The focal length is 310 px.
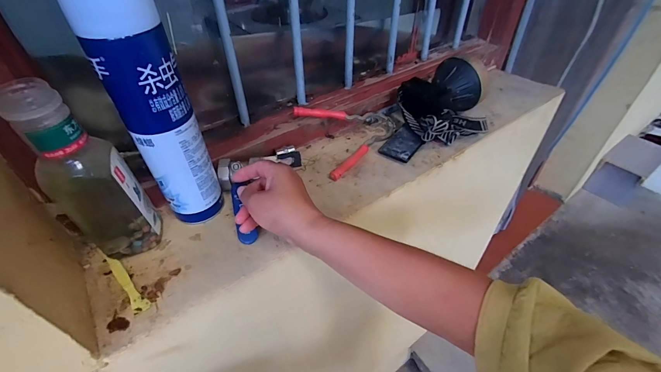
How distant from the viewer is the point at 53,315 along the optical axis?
245mm

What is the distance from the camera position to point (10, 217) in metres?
0.261

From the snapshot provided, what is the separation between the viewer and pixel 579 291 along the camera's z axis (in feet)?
4.521

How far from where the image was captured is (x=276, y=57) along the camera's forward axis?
531 mm

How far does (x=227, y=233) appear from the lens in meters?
0.386

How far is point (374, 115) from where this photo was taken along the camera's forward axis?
1.782ft

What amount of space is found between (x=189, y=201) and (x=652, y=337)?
1842 mm

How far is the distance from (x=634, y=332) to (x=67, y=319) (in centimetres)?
187.8

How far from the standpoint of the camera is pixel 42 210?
0.329m

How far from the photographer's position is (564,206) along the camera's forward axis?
5.332 feet

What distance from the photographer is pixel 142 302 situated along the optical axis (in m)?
0.319

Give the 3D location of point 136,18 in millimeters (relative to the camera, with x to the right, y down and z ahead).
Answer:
(-156, -135, 249)

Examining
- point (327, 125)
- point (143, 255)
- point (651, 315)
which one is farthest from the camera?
point (651, 315)

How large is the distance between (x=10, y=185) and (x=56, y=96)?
10.1 cm

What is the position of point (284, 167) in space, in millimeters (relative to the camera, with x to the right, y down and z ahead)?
(-52, -21, 346)

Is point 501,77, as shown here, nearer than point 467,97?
No

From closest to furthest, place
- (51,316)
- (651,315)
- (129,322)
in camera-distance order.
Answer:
(51,316)
(129,322)
(651,315)

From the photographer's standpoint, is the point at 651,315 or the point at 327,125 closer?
the point at 327,125

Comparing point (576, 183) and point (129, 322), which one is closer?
point (129, 322)

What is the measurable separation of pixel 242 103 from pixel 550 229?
5.804 feet

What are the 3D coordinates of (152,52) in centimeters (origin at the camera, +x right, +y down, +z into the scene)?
(-15.1, -11.4, 26.2)

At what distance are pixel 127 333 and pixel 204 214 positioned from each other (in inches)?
5.82

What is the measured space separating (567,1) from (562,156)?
103.9cm
